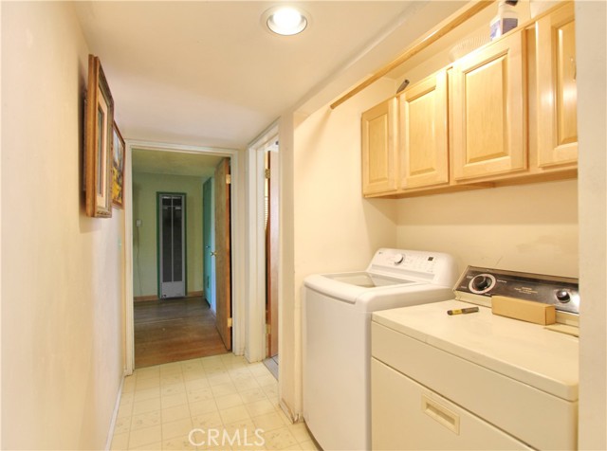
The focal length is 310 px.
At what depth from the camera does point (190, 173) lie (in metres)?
5.02

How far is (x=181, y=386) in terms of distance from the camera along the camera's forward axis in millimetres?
2477

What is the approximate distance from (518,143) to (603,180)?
0.80m

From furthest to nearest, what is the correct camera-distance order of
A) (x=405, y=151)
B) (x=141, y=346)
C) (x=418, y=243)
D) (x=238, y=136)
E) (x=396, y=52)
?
1. (x=141, y=346)
2. (x=238, y=136)
3. (x=418, y=243)
4. (x=405, y=151)
5. (x=396, y=52)

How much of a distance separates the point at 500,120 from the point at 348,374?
1.30 metres

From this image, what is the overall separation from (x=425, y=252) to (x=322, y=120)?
104 cm

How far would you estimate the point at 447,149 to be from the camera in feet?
4.95

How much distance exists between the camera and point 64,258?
0.97 m

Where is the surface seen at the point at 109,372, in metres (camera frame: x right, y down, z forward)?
(-1.16, 0.88, 1.86)

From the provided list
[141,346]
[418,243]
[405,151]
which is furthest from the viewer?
[141,346]

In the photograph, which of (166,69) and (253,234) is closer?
(166,69)

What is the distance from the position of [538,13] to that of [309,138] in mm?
1204

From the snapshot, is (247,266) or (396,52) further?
(247,266)

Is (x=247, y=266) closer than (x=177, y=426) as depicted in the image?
No

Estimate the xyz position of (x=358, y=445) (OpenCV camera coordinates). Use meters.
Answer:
(0.25, 1.01, 1.42)

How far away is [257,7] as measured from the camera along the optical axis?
3.47 feet

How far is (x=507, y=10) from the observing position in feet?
4.39

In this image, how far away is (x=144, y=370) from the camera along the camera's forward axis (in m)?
2.74

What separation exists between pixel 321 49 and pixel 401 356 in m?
1.30

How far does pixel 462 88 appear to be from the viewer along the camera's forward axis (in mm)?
1424

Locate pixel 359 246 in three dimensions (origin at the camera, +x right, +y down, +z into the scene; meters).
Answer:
(0.38, 0.15, 2.11)

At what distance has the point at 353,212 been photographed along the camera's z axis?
6.87 feet

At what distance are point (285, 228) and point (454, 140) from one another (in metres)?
1.14
